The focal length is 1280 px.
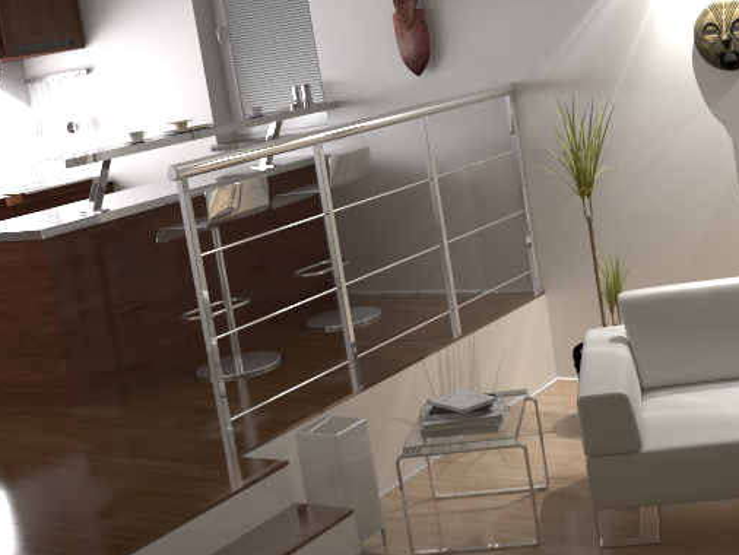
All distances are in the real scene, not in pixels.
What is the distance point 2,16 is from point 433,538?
4.31 meters

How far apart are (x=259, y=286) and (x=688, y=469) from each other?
9.79 feet

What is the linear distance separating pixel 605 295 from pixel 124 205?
2.23 metres

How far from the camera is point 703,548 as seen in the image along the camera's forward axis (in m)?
4.26

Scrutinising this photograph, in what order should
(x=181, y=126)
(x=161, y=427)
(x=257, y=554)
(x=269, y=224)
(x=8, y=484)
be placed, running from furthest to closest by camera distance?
(x=269, y=224)
(x=181, y=126)
(x=161, y=427)
(x=8, y=484)
(x=257, y=554)

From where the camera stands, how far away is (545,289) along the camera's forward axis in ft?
20.9

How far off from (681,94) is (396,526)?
91.3 inches

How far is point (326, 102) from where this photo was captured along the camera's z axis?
6.76 meters

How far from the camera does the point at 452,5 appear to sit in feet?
20.6

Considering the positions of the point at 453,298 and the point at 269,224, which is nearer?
the point at 453,298

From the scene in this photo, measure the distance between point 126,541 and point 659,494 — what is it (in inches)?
66.3

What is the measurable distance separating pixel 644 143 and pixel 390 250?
5.30 ft

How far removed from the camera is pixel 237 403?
5261mm

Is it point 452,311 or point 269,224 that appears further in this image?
point 269,224

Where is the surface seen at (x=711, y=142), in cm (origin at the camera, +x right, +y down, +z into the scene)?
(153, -60, 565)

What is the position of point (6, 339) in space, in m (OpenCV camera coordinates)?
(-1.62, 0.27, 5.83)

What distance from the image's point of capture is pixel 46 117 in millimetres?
8175

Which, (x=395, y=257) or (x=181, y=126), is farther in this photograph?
(x=395, y=257)

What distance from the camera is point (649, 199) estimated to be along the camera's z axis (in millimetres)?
5902

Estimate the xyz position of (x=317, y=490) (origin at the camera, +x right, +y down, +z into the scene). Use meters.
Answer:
(-0.18, 0.75, 4.64)

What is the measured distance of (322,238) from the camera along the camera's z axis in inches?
275

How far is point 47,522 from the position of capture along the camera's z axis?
4.24 metres

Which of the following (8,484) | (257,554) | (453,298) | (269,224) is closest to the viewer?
(257,554)
